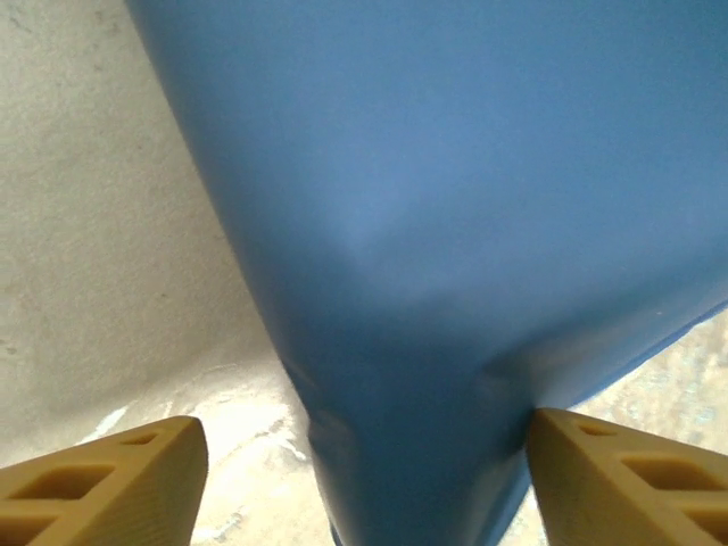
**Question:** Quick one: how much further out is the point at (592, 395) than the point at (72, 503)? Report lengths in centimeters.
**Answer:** Roughly 10.3 cm.

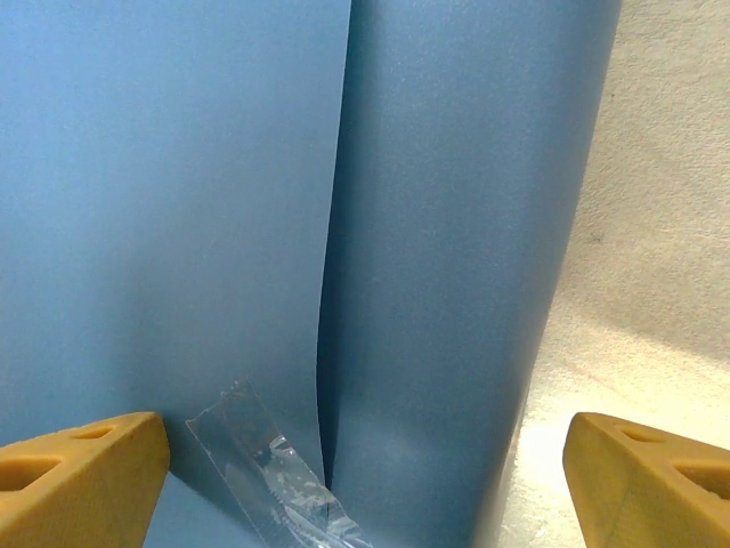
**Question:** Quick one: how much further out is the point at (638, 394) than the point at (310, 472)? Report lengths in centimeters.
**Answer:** Roughly 2.2 cm.

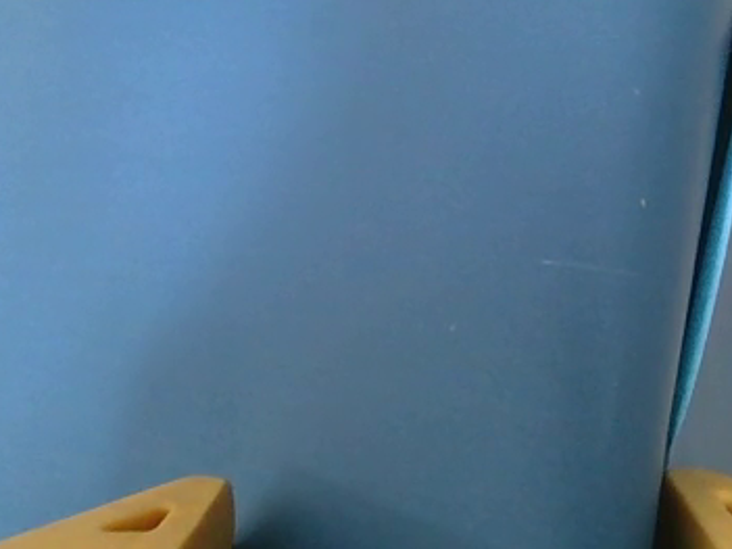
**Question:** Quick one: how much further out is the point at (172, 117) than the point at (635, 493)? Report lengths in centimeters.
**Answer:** Roughly 4.2 cm.

